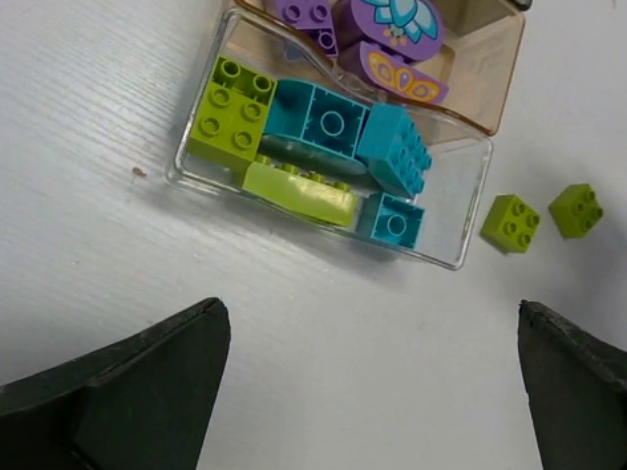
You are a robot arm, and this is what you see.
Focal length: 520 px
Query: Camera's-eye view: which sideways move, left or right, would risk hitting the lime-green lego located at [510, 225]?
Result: right
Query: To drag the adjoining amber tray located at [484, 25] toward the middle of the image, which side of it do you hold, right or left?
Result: left
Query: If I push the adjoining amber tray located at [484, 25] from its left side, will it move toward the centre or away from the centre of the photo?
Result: away from the centre
